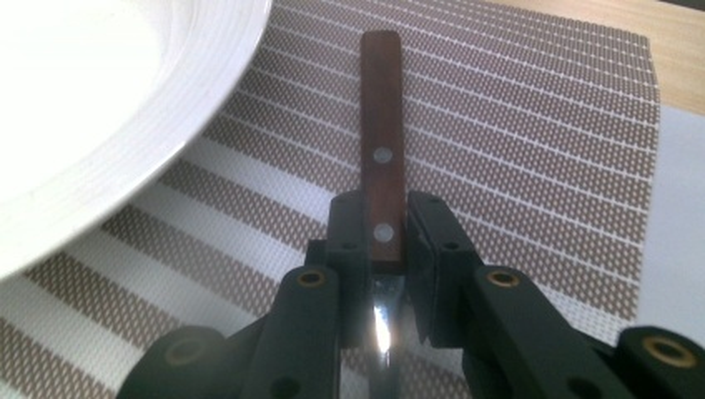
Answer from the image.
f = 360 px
(1) Let me check the distance from the brown-and-white striped woven placemat at (534, 140) to the surface at (404, 49). (Unit: mm) A rough figure will do. Spell it out.
Solution: Sixty-five millimetres
(2) depth from camera for the surface at (404, 49)
(Unit: mm) A rough figure will do. Spell it out.
Solution: One hundred fifty-two millimetres
(3) Is it the case that the surface at (652, 310) is closer to the camera than the brown-and-white striped woven placemat at (534, 140)?
Solution: Yes
(4) Can you tell how far the surface at (459, 123) is from the camera in mm? A rough figure will do. Spell it out.
Solution: One hundred thirty-three millimetres
